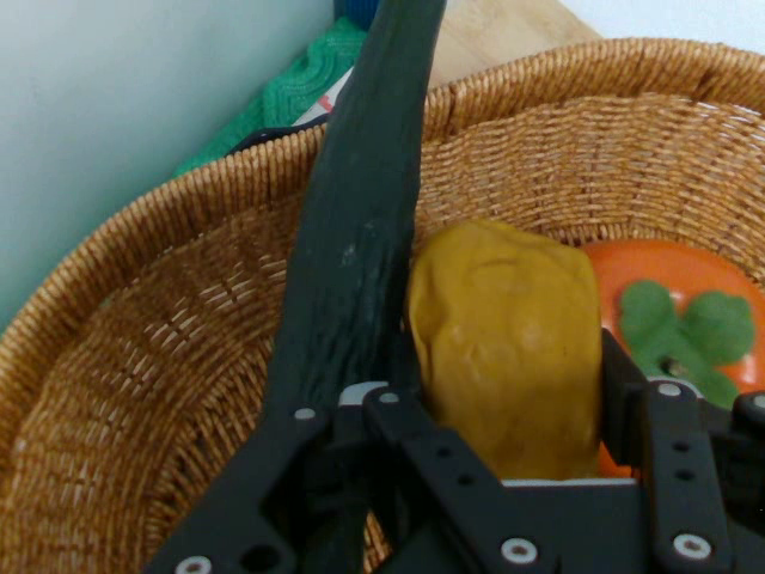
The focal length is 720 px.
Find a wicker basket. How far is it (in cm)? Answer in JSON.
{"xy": [154, 347], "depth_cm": 25.6}
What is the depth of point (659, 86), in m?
0.257
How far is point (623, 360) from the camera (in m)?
0.167
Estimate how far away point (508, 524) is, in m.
0.098
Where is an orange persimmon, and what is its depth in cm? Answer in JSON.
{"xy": [683, 312], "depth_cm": 22.2}
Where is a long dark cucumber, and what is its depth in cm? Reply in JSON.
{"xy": [359, 229], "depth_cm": 20.3}
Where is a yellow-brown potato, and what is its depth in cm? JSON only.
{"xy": [508, 342], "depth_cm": 16.2}
